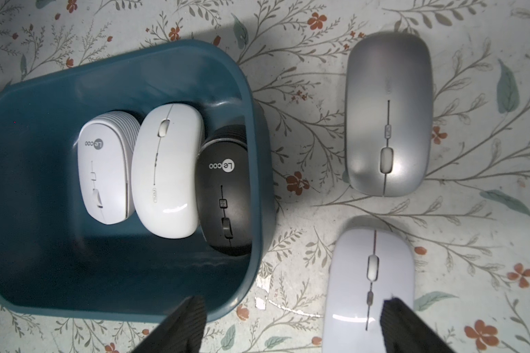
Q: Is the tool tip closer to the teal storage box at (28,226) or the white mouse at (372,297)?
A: The white mouse — that one's closer.
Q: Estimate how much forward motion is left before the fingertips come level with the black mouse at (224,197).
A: 8.4 centimetres ahead.
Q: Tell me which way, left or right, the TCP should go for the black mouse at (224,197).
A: I'm going with left.
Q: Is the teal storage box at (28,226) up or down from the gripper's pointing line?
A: It's down.
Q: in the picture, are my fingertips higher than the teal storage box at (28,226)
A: No.
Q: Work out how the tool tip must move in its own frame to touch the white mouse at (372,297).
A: Shift 5.1 centimetres to the right, 4.7 centimetres down and 4.3 centimetres forward.
